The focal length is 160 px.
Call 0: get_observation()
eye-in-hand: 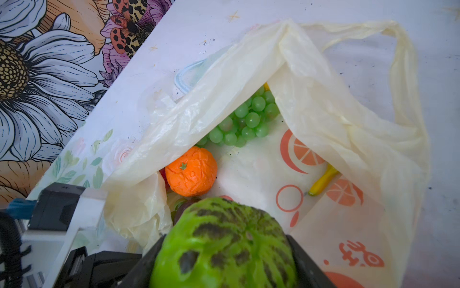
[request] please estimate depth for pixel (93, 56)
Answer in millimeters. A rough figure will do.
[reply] 398 millimetres
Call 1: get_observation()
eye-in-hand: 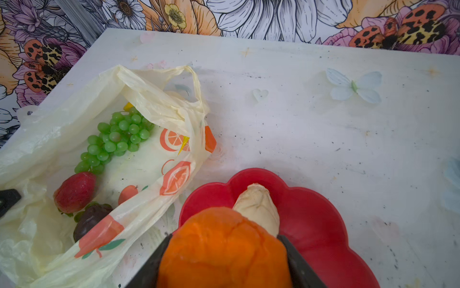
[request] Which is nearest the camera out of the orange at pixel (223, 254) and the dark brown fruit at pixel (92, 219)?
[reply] the orange
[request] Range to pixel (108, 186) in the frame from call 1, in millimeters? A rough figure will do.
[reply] 321 millimetres
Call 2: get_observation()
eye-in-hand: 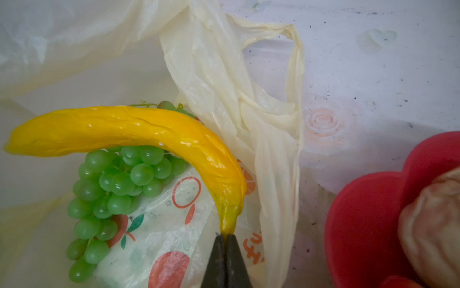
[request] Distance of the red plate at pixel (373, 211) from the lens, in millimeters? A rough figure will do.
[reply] 119 millimetres
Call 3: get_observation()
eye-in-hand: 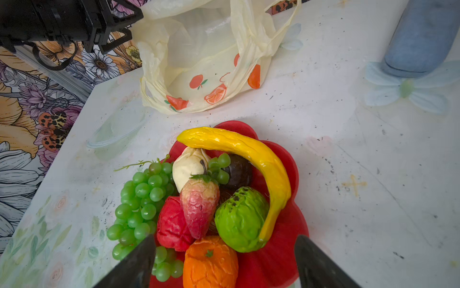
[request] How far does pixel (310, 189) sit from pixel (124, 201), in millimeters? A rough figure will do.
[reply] 257 millimetres
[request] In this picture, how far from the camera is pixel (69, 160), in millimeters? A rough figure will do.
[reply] 526 millimetres
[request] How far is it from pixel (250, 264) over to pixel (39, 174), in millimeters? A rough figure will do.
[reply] 802 millimetres
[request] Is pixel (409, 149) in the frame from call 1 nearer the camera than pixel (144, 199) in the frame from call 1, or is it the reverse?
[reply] pixel (144, 199) in the frame from call 1
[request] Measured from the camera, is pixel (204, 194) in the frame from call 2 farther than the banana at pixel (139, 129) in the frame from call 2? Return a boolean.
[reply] true
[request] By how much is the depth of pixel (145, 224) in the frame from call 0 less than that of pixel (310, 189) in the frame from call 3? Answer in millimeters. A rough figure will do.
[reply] 50 millimetres
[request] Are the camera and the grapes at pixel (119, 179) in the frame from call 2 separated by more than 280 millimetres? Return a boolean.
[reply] false
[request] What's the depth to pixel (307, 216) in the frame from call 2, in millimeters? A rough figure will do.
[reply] 154 millimetres
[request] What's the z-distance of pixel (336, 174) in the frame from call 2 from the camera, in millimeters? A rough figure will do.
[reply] 165 millimetres
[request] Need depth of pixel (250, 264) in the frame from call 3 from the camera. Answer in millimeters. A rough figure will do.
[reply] 198 millimetres
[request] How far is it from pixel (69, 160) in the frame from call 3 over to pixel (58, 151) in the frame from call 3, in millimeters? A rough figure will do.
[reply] 189 millimetres
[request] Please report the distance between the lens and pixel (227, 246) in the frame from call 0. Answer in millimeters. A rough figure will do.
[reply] 64 millimetres
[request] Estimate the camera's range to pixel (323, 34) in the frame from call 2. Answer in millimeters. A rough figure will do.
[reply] 238 millimetres
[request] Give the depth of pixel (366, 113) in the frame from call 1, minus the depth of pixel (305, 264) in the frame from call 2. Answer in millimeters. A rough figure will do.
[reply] 163 millimetres
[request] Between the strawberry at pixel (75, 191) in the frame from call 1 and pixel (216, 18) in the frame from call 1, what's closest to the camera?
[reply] the strawberry at pixel (75, 191) in the frame from call 1
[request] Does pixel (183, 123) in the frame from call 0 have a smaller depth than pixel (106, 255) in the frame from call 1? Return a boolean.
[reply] true
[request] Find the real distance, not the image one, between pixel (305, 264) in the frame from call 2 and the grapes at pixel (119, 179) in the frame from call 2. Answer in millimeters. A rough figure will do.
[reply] 178 millimetres
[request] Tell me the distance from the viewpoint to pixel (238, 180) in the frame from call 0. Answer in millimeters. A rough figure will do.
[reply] 228 millimetres
